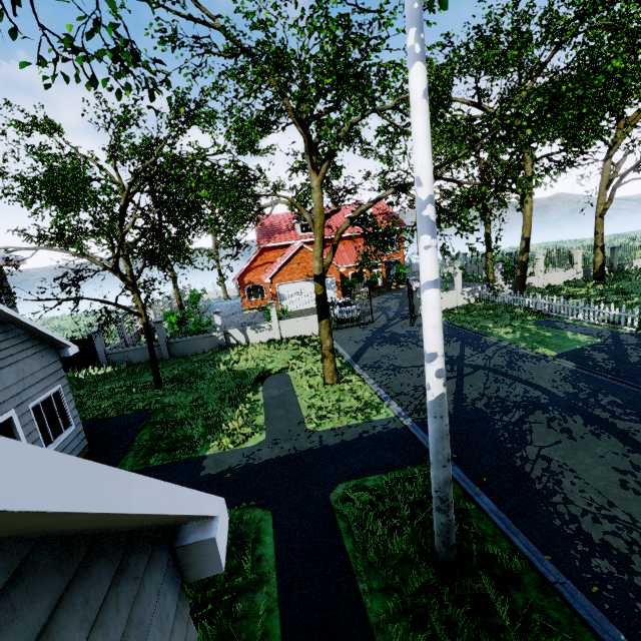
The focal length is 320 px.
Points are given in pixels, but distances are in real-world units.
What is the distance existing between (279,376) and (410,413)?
6306 mm

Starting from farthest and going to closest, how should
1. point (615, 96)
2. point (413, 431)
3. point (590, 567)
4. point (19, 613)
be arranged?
point (615, 96)
point (413, 431)
point (590, 567)
point (19, 613)

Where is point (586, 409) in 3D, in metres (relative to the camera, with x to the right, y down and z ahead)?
(7.42, 2.47, 8.95)

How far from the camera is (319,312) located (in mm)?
12086

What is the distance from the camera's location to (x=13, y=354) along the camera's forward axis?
7.61 m

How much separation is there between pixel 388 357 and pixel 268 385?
5.61m

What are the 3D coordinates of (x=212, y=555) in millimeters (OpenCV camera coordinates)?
(-748, 1632, 2227)

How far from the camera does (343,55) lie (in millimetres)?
8008

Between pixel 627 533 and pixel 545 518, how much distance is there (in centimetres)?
115

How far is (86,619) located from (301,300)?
2679cm

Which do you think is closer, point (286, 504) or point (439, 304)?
point (439, 304)

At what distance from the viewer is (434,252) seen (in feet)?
13.5

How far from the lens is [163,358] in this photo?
18.9 meters

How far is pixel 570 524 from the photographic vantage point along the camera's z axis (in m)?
5.70

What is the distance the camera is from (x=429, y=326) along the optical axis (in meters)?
4.34

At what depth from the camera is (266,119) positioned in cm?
1393

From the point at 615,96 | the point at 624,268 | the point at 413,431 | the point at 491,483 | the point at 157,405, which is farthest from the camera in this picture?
the point at 624,268

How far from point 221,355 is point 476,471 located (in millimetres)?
14149

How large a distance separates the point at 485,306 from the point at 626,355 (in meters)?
9.58

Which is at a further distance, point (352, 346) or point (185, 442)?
point (352, 346)

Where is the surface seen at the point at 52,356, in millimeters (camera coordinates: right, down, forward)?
(-7465, 991, 8930)

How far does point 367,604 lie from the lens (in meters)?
4.78

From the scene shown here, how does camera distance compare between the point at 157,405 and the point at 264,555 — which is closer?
the point at 264,555
